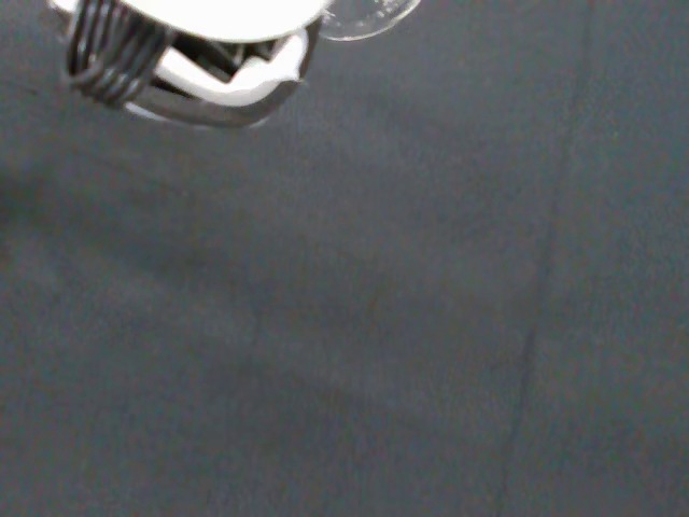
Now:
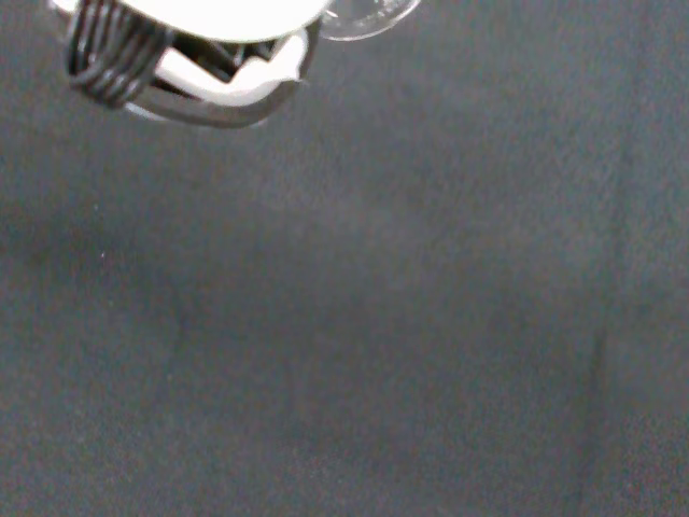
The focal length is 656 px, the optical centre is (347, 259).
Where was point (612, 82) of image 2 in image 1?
[549, 152]
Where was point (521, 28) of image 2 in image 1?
[487, 111]
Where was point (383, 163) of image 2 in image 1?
[391, 207]
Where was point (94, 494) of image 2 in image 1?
[209, 422]
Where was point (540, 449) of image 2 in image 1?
[492, 403]
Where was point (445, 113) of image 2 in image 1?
[433, 173]
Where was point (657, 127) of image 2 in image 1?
[579, 186]
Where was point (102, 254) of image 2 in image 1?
[206, 267]
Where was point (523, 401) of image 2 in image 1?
[481, 371]
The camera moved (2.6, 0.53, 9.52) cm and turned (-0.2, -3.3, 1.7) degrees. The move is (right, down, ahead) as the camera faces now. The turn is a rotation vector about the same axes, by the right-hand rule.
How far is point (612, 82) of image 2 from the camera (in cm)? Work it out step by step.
In image 1: (549, 152)
Lens distortion: small
Without the rotation = (549, 152) rotated by (0.2, 3.3, -1.7) degrees = (588, 141)
Shift in y = 141 − 82 = 59 px
Pixels from centre = 141 − 259 = -118 px
Depth = (focal length × move down − pixels from centre × move ahead) / shift = (656 × 0.53 − (-118) × 9.52) / 59 = (347.68 − (-1123.36)) / 59 = 1471.04 / 59 = 24.9 cm
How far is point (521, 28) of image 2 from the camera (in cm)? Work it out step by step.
In image 1: (487, 111)
Lens distortion: small
Without the rotation = (487, 111) rotated by (0.2, 3.3, -1.7) degrees = (523, 102)
Shift in y = 102 − 28 = 74 px
Pixels from centre = 102 − 259 = -157 px
Depth = (focal length × move down − pixels from centre × move ahead) / shift = (656 × 0.53 − (-157) × 9.52) / 74 = (347.68 − (-1494.64)) / 74 = 1842.32 / 74 = 24.9 cm
